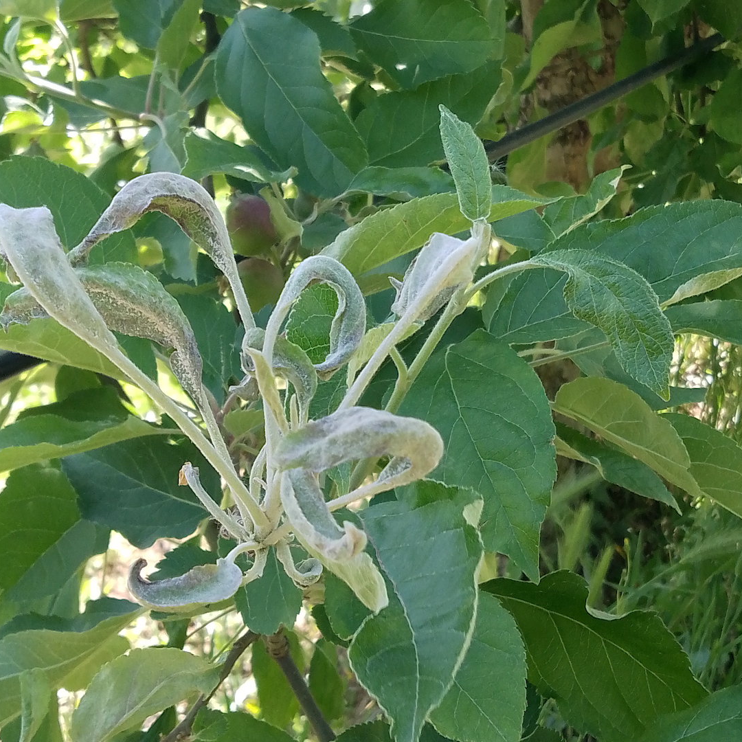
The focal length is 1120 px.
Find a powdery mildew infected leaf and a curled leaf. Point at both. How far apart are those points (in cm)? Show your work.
Powdery mildew infected leaf: pixel (177, 209), depth: about 30.6 cm
Curled leaf: pixel (129, 316), depth: about 30.6 cm
Offset in the image plane: about 3.2 cm
Depth offset = 30.6 - 30.6 = 0.0 cm
Total distance = sqrt(offset in the image plane^2 + depth offset^2) = sqrt(3.2^2 + 0.0^2) = 3.2 cm
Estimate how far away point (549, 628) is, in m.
0.441
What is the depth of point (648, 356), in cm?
31.4
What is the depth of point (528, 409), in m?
0.359
